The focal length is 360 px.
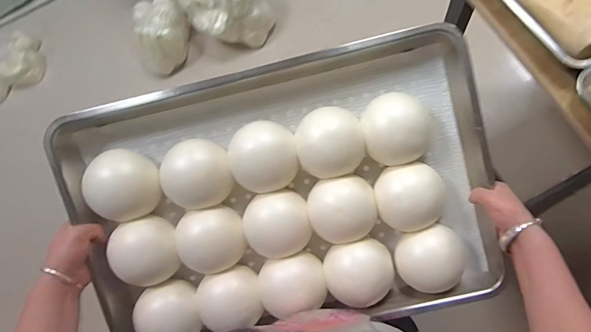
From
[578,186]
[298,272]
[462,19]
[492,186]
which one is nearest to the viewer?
[492,186]

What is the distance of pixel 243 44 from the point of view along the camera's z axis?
1.684 m

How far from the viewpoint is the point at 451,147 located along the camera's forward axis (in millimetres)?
515

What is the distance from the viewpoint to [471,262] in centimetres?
52.0

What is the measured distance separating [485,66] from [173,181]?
4.682 feet

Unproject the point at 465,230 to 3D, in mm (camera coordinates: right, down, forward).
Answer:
(263, 100, 525)

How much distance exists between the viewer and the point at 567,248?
1.276 meters

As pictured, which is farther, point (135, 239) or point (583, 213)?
point (583, 213)

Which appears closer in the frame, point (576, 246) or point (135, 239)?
point (135, 239)

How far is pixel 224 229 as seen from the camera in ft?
1.754

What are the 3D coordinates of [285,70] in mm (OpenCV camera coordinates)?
(-12, -133, 504)

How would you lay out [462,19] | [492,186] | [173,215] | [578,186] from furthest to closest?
[578,186]
[462,19]
[173,215]
[492,186]

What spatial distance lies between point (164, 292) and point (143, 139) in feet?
0.766

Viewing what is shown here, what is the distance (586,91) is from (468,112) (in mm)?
351

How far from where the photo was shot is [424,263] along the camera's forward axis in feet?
1.621

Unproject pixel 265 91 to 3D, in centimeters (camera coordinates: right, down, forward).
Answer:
(-4.1, -10.7, 52.5)

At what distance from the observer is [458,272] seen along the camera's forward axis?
1.575 ft

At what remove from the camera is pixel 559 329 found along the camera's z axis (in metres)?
0.362

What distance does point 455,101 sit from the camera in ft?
1.640

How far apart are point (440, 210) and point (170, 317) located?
1.402ft

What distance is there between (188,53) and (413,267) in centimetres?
162.3

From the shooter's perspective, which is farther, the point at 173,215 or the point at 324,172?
the point at 173,215

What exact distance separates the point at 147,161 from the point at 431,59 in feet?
1.450
